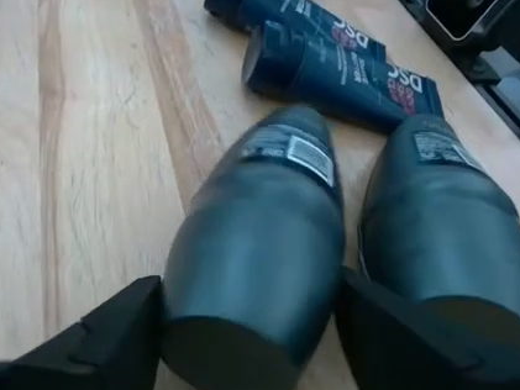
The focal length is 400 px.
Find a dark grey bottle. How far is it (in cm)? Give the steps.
Pixel: (260, 243)
Edge pixels: (181, 227), (339, 274)
Span in pixels = √((339 − 181)² + (274 − 227)²) = 165 px
Actual span ≈ 4.1 cm
Distance = focal length × actual span / span in pixels = 400 × 4.1 / 165 = 9.9 cm
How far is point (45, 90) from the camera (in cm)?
16.6
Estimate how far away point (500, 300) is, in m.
0.093
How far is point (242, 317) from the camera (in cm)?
8.1
